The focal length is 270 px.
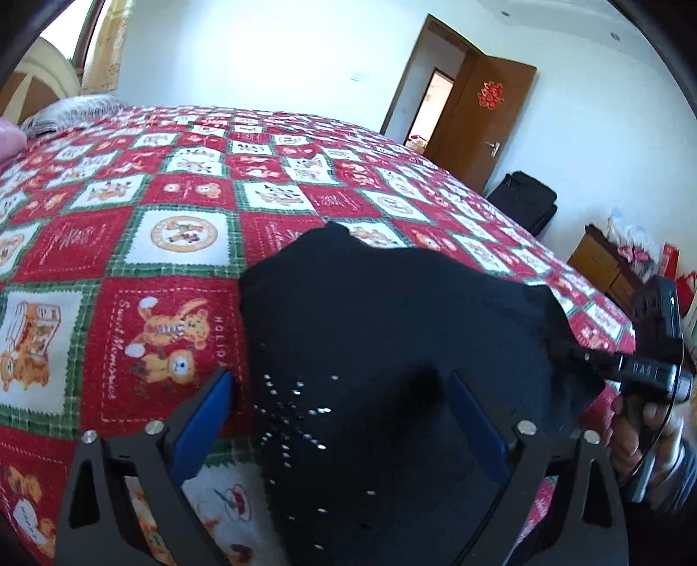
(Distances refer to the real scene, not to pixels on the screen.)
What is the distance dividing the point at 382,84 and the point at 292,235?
2.567 metres

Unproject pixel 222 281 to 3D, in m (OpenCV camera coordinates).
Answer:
(-0.071, -0.009, 0.150)

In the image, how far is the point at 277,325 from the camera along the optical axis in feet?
0.366

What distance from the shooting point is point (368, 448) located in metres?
0.088

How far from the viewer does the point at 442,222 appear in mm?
374

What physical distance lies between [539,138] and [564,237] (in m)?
0.937

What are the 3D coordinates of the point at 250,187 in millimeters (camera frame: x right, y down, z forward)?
(-102, -124, 273)

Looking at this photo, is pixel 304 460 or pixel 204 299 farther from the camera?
pixel 204 299

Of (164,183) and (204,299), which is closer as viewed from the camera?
(204,299)

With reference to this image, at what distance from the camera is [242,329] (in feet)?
0.432

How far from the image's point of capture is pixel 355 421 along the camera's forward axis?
9.3 centimetres

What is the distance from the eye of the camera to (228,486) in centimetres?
7.8

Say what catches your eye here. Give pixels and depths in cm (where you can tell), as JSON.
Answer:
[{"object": "wooden cabinet", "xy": [606, 270]}, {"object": "brown door", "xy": [479, 113], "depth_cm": 195.7}, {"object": "black pants", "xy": [392, 340], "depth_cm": 11.4}, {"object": "black bag", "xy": [527, 200], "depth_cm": 174.9}]

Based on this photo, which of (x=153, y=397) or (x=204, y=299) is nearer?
(x=153, y=397)

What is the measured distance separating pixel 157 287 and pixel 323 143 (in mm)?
556

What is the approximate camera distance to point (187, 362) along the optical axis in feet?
0.349

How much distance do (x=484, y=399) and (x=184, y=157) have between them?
42.0 cm

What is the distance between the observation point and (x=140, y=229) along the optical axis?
152 millimetres
